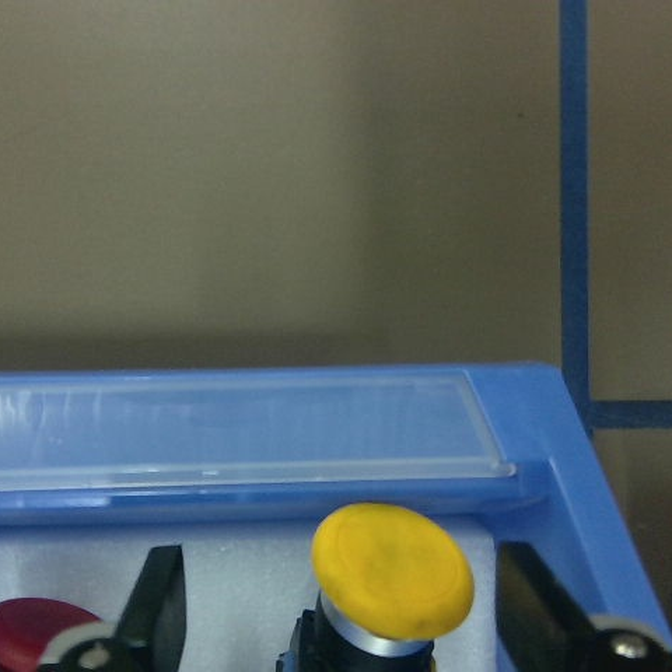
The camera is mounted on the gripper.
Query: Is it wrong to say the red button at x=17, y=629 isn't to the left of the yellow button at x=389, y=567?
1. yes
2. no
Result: 1. yes
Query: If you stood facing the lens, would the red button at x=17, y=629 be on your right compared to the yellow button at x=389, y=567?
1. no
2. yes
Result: 2. yes
